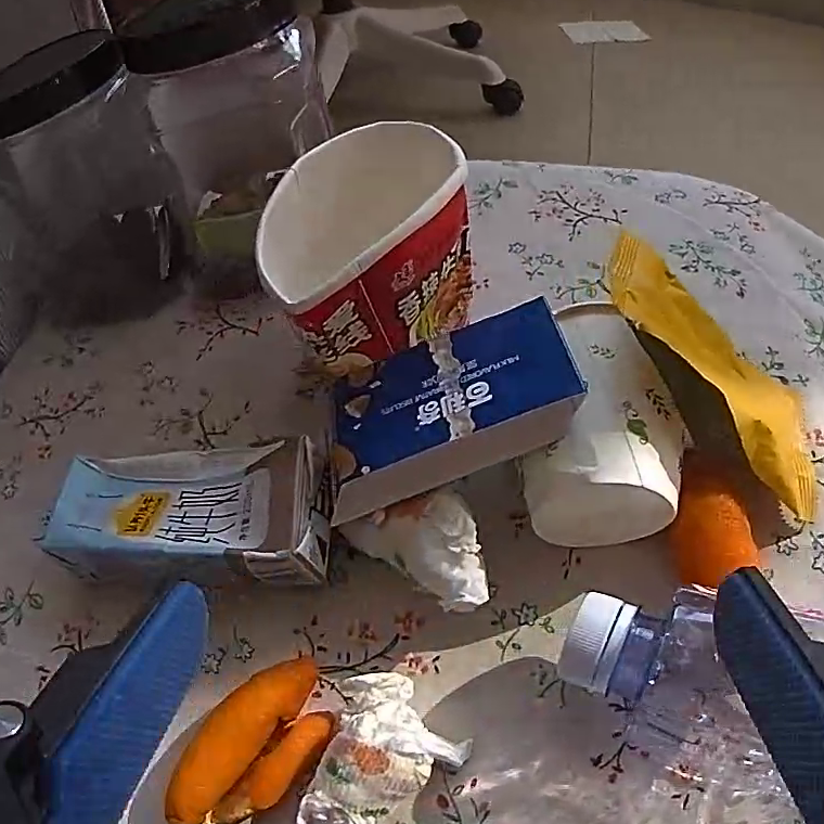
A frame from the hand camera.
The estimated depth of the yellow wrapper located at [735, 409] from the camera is 21cm.
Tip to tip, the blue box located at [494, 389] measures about 9cm.
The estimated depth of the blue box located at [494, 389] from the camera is 23cm.
